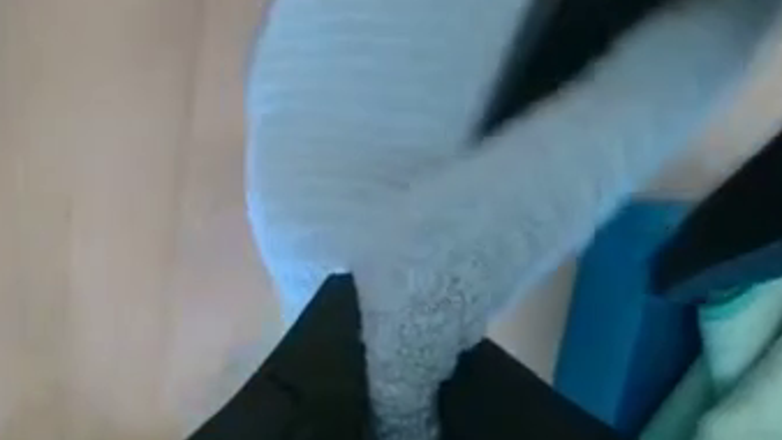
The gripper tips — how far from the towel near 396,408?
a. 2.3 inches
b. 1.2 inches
b

